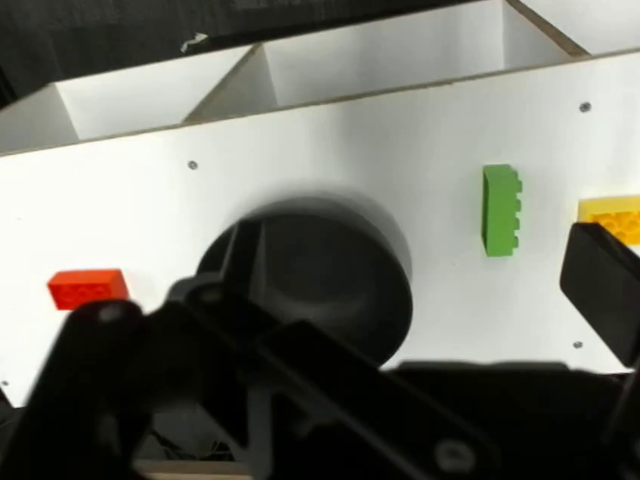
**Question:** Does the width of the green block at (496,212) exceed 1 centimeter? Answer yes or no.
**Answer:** yes

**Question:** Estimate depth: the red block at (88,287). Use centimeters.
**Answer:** 50.8 centimeters

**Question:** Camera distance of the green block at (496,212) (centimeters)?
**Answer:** 41.3 centimeters

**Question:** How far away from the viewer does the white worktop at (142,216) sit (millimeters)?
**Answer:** 489 millimeters

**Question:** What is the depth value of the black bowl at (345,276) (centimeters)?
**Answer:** 46.6 centimeters

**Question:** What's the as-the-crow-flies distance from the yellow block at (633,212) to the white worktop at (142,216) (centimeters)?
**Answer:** 39.4 centimeters

